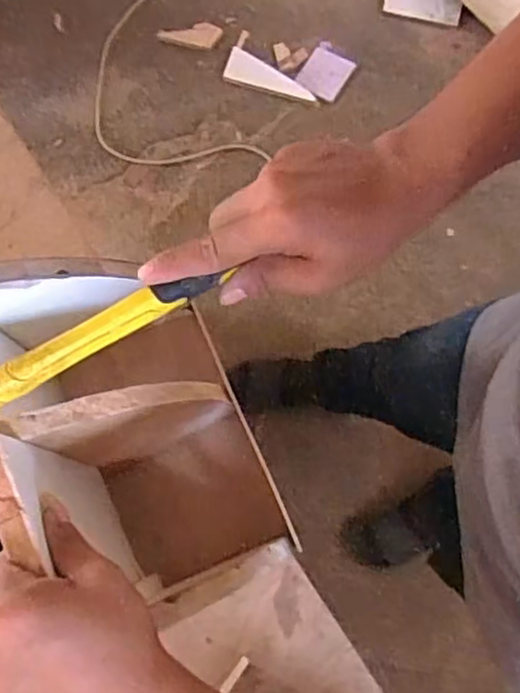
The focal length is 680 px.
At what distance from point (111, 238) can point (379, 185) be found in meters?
1.244

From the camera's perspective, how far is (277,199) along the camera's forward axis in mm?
371

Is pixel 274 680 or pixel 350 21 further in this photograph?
pixel 350 21

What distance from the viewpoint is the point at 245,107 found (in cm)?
165.4

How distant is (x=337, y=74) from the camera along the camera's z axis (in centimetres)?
166.1

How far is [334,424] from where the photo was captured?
4.651 ft

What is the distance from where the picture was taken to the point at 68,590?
14.31 inches

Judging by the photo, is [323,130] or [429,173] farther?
[323,130]

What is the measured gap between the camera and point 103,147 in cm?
161.2

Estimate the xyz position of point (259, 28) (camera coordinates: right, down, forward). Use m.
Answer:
(-0.004, -0.796, 1.677)

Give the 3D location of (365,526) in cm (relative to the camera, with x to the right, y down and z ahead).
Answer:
(22.1, 37.7, 143.9)

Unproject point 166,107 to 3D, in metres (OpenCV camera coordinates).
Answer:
(-0.232, -0.589, 1.652)

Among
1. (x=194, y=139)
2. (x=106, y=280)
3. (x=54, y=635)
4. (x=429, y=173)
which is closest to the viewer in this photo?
(x=54, y=635)

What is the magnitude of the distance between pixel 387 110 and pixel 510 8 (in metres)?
0.352

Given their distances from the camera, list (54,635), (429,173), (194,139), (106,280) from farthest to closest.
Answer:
(194,139)
(106,280)
(429,173)
(54,635)

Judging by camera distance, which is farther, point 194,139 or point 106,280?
point 194,139

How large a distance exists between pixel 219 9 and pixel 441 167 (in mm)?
1522

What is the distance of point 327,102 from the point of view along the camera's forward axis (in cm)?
166.0

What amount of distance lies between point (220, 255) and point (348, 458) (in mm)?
1101

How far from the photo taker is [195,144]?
1633 mm

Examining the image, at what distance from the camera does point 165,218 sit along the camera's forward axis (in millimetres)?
1613

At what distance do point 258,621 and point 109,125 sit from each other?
51.61 inches

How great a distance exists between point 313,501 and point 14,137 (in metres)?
0.937
